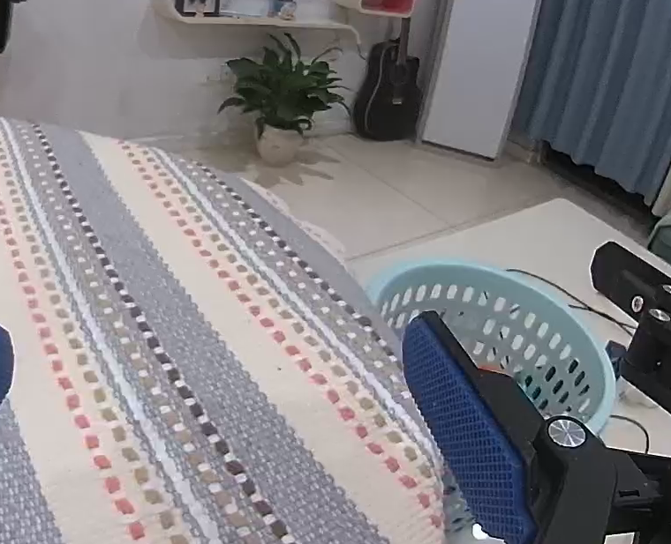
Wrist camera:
| the spot at column 642, row 86 depth value | 2337 mm. |
| distance from the spot at column 642, row 86 to the spot at column 239, row 195 | 2662 mm. |
| which farther the spot at column 323, row 260 vs the spot at column 482, row 152 | The spot at column 482, row 152. |
| lens-to-spot at column 390, row 57 distance | 2591 mm. |
| the spot at column 230, row 265 z-depth | 356 mm. |
| the spot at column 410, row 304 depth from viewpoint | 591 mm. |
